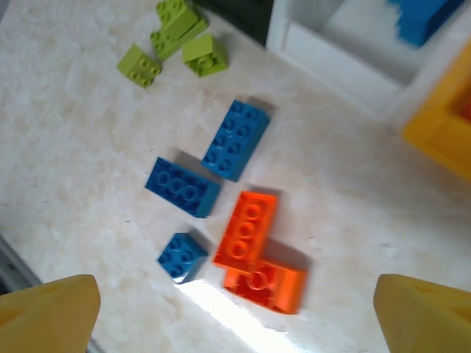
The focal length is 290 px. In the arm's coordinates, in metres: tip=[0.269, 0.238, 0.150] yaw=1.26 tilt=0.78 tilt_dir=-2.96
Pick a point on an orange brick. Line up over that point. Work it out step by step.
Orange brick: pixel (241, 246)
Going straight down, the gripper lands at: (315, 262)
Gap right in the picture: about -0.049 m
Gap up in the picture: about 0.013 m
Picture right, in the arm's axes = (cos(yaw), sin(yaw)) = (cos(1.26), sin(1.26)) = (0.306, 0.952)
Picture up, in the arm's axes = (-sin(yaw), cos(yaw)) = (-0.952, 0.306)
Move = gap right * picture right + gap up * picture up = -0.049 * (0.306, 0.952) + 0.013 * (-0.952, 0.306) = (-0.027, -0.043) m
Target = tip + move = (0.269, 0.238) + (-0.027, -0.043) = (0.242, 0.195) m
Length of the move = sqrt((-0.027)^2 + (-0.043)^2) = 0.051 m
Lined up already (within 0.02 m)? 0.051 >= 0.02, so no
